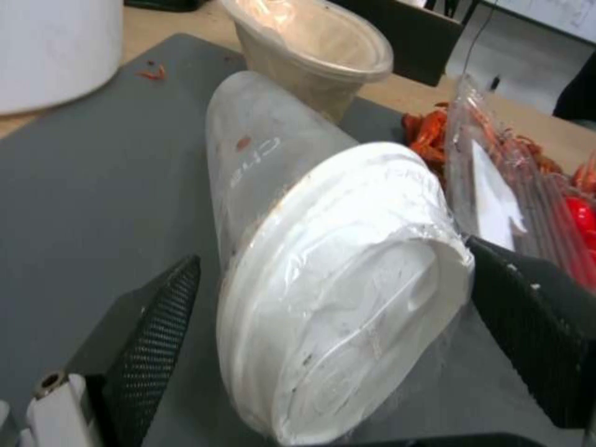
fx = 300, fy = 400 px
Query: From the camera's point of view, is point (247,23) or point (23,319) farther away? Tell me briefly.
Result: That's point (247,23).
Query: closer to camera: point (66,253) or point (79,89)? Tell me briefly.
Result: Point (66,253) is closer to the camera.
Query: From where this photo was taken, how far away is point (502,55) in millimetres? Tell me briefly.
Result: It's about 2340 mm away.
Query: Can you measure point (66,253) to point (125,125) in millimetres? Tell me briefly.
Result: The distance is about 107 mm.
Query: What's the length of the vector from point (426,148) to point (79,89) in millimetres? Tell me briefly.
Result: Looks like 294 mm.
Query: Along the viewing direction, how far away is point (125,125) in millimetres? Tell me briefly.
Result: Somewhere near 237 mm.
Query: dist point (502,55) to point (23,319) in millimetres? Tell me briefly.
Result: Around 2987 mm.
Query: distance camera point (426,148)
Measure in millimetres. Tell me briefly.
Result: It's roughly 269 mm from the lens.
